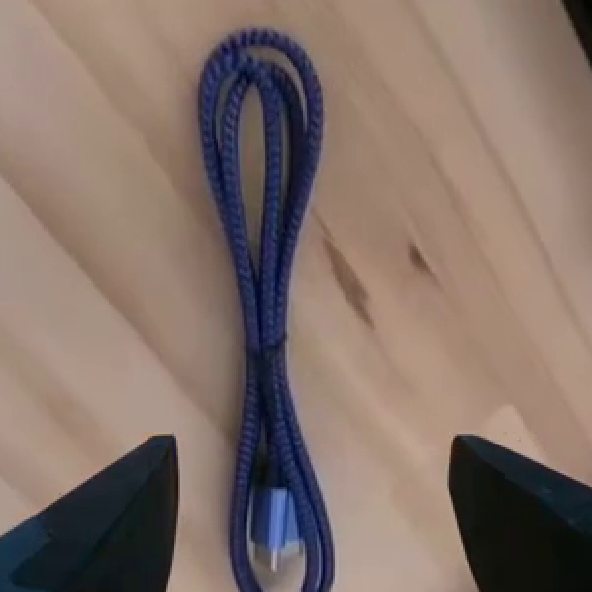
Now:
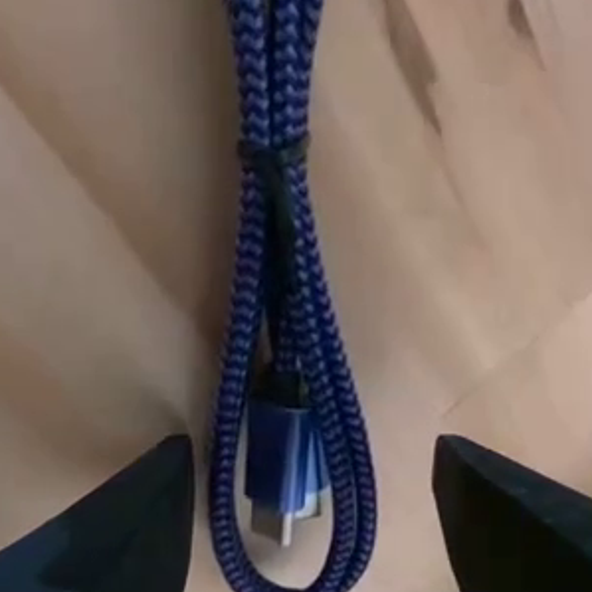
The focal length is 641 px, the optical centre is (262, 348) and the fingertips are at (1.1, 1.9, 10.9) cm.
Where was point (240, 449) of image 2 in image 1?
[249, 512]
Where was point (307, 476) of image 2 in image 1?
[287, 529]
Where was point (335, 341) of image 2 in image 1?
[301, 450]
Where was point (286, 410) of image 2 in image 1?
[273, 489]
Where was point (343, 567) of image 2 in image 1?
[314, 591]
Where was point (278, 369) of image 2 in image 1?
[269, 465]
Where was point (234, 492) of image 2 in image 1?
[246, 537]
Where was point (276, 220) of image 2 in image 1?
[262, 384]
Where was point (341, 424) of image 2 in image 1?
[307, 498]
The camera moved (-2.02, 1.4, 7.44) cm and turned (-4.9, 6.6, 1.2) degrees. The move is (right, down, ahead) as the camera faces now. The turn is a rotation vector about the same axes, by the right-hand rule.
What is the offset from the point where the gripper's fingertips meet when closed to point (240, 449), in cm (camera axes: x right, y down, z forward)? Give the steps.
Match in image 1: (249, 512)
Lens distortion: small
With the camera's turn undone = (249, 512) rotated by (4.9, -6.6, -1.2) degrees = (178, 457)
Parallax in x = 178 - 240 = -62 px
Pixels from centre = 178 - 262 = -84 px
Depth = (focal length * move right - pixels from centre * move ahead) / parallax = (641 * (-2.02) - (-84) * 7.44) / (-62) = (-1294.82 - (-624.96)) / (-62) = -669.86 / (-62) = 10.8 cm
Right of the camera = (x - centre x) * depth / focal length = (240 - 262) * 10.8 / 641 = -0.4 cm
Down from the camera = (y - centre y) * depth / focal length = (449 - 348) * 10.8 / 641 = 1.7 cm
Offset = (right, down, depth) - fingertips = (-0.4, 1.7, 10.8) - (1.1, 1.9, 10.9) = (-1.5, -0.2, -0.1) cm
Would the fingertips close on that exact spot? yes
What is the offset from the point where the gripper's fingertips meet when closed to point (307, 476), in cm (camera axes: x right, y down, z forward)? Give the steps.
Match in image 1: (287, 529)
Lens distortion: small
With the camera's turn undone = (287, 529) rotated by (4.9, -6.6, -1.2) degrees = (216, 472)
Parallax in x = 216 - 307 = -91 px
Pixels from centre = 216 - 262 = -46 px
Depth = (focal length * move right - pixels from centre * move ahead) / parallax = (641 * (-2.02) - (-46) * 7.44) / (-91) = (-1294.82 - (-342.24)) / (-91) = -952.58 / (-91) = 10.5 cm
Right of the camera = (x - centre x) * depth / focal length = (307 - 262) * 10.5 / 641 = 0.7 cm
Down from the camera = (y - centre y) * depth / focal length = (476 - 348) * 10.5 / 641 = 2.1 cm
Offset = (right, down, depth) - fingertips = (0.7, 2.1, 10.5) - (1.1, 1.9, 10.9) = (-0.4, 0.2, -0.4) cm
Would the fingertips close on that exact spot? yes
